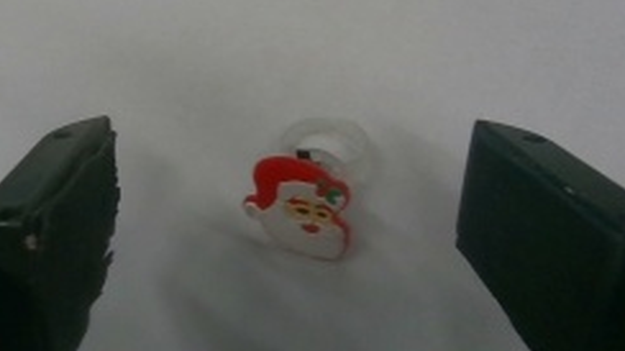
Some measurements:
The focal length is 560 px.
Give me the depth of the small Santa-head charm. Report lengths in mm. 111 mm.
What width must the gripper clear to close on the small Santa-head charm? Report lengths in mm. 18 mm.
